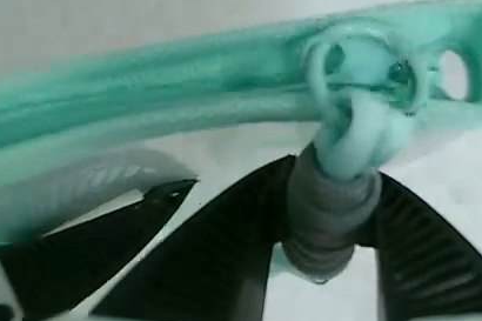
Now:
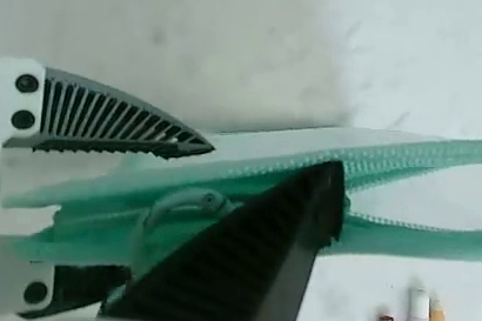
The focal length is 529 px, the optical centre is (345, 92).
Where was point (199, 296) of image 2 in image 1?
on the gripper
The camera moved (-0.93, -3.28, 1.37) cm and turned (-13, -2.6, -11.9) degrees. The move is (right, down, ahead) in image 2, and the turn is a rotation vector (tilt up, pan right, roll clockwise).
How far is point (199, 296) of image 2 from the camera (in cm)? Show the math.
In image 1: it moves with the camera, so can't triangulate
Depth by eye ≈ 8.6 cm
